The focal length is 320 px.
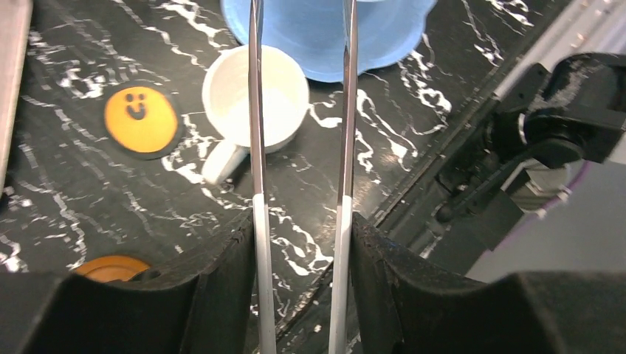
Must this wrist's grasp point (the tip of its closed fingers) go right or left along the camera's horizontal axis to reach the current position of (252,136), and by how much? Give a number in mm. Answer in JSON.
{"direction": "left", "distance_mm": 20}

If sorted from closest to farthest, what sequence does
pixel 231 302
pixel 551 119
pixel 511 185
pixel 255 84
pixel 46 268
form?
pixel 231 302
pixel 255 84
pixel 551 119
pixel 46 268
pixel 511 185

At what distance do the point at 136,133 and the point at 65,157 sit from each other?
0.253ft

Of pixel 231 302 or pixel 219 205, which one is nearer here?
pixel 231 302

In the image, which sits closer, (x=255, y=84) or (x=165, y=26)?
(x=255, y=84)

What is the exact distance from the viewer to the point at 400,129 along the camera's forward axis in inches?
14.75

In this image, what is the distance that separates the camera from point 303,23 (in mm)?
360

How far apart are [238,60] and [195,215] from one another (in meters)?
0.17

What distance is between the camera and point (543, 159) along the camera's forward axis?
303mm

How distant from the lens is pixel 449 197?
37.8 centimetres

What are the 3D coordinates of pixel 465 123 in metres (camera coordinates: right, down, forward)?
(0.191, -0.069, 0.384)

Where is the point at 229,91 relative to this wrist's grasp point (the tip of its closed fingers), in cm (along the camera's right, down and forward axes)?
(-6.6, -9.7, 13.3)

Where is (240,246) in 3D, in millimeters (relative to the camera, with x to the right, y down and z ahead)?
(-22, 22, 105)

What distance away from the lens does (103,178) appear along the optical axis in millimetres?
334

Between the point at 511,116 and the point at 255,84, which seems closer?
the point at 255,84

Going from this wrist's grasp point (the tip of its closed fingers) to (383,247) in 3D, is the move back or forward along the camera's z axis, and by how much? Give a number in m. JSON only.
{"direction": "back", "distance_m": 0.051}

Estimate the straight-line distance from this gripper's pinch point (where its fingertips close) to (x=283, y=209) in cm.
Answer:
20.8

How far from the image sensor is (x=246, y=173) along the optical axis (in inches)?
13.86

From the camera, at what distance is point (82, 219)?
33.1cm

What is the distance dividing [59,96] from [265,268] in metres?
0.34

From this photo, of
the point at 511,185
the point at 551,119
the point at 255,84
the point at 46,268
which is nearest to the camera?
the point at 255,84

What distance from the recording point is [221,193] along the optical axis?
1.142 ft

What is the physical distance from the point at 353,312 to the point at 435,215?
14.7cm

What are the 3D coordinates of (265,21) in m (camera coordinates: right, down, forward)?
(-0.047, -0.177, 0.352)

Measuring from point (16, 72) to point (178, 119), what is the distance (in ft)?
0.54

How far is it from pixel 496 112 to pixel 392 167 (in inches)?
5.69

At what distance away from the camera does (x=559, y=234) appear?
396mm
